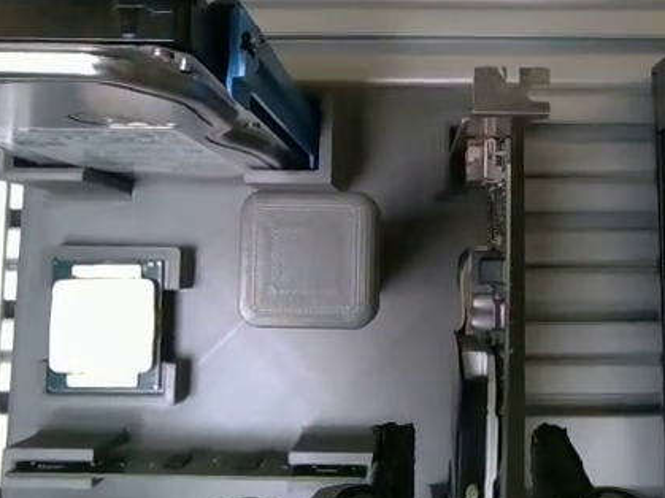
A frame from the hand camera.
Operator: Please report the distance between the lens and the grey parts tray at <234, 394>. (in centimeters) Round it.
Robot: The camera sees the grey parts tray at <234, 394> at a depth of 26cm.
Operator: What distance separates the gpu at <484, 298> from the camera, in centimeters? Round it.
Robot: The gpu at <484, 298> appears at a camera distance of 20cm.
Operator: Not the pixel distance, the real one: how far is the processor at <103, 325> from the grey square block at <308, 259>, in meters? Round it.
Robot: A straight line from the processor at <103, 325> to the grey square block at <308, 259> would be 0.16m long.
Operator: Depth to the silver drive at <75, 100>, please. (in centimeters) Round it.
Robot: The silver drive at <75, 100> is at a depth of 15cm.
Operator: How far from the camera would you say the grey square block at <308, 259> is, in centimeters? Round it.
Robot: The grey square block at <308, 259> sits 13cm from the camera.
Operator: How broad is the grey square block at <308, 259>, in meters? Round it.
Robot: The span of the grey square block at <308, 259> from edge to edge is 0.03m.
